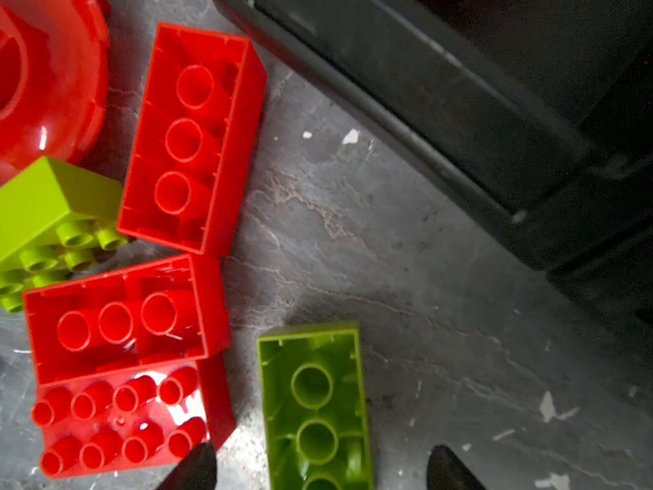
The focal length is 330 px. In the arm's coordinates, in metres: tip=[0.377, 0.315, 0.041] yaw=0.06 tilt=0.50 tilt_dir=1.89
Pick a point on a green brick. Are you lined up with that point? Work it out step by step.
Green brick: pixel (308, 357)
Going straight down, the gripper lands at: (321, 451)
Gap right in the picture ≈ -0.004 m
Gap up in the picture ≈ 0.026 m
Picture right, in the arm's axes = (cos(yaw), sin(yaw)) = (cos(0.06), sin(0.06)) = (0.998, 0.060)
Picture up, in the arm's axes = (-sin(yaw), cos(yaw)) = (-0.060, 0.998)
Move = gap right × picture right + gap up × picture up = -0.004 × (0.998, 0.060) + 0.026 × (-0.060, 0.998) = (-0.006, 0.026) m
Goal = tip + move = (0.377, 0.315) + (-0.006, 0.026) = (0.371, 0.341) m
Length of the move = √((-0.006)² + 0.026²) = 0.027 m
Lined up (within 0.02 m)? 0.027 ≥ 0.02, so no
